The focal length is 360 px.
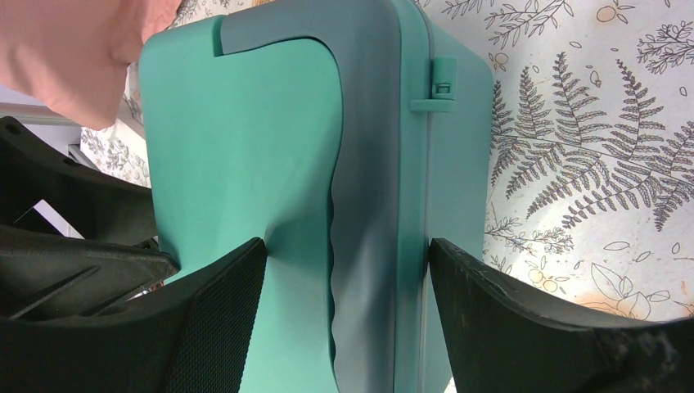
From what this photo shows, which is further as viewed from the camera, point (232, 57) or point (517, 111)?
point (517, 111)

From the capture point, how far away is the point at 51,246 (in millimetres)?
166

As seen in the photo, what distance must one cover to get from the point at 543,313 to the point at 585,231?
179 millimetres

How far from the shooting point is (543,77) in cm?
21.4

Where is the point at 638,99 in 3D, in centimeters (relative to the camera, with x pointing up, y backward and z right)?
(5.5, -19.1, 15.7)

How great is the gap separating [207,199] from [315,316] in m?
0.075

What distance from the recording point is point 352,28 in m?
0.110

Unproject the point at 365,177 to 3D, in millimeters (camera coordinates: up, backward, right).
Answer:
(8, -118, 5)

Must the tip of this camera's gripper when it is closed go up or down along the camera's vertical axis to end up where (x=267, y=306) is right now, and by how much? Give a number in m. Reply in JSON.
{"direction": "down", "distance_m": 0.029}

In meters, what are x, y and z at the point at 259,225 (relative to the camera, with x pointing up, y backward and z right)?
(-0.011, -0.150, -0.039)

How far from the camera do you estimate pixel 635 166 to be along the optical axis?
19.7 centimetres

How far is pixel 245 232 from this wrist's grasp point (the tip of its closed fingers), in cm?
4.6

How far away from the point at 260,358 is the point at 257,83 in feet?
0.406

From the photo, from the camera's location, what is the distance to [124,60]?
1.465 ft

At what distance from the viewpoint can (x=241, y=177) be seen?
15.0 cm

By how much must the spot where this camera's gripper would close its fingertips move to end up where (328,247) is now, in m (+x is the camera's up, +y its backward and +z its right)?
(0.001, 0.018, -0.007)

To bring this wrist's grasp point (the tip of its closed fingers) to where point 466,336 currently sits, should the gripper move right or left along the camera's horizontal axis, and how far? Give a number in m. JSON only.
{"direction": "right", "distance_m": 0.035}

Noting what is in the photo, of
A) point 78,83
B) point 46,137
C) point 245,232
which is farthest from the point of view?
point 46,137

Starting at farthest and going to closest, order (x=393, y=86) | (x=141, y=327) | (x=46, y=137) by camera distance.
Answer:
(x=46, y=137), (x=393, y=86), (x=141, y=327)

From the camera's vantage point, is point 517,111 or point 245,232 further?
point 517,111

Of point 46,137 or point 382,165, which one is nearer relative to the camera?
point 382,165

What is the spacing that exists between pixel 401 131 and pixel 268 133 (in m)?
0.053

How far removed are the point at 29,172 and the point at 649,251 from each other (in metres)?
0.362

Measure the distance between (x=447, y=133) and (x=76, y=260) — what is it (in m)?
0.184

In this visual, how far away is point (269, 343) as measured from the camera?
161 millimetres

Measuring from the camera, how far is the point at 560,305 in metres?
0.077

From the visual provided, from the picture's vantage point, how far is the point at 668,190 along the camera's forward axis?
19.1 centimetres
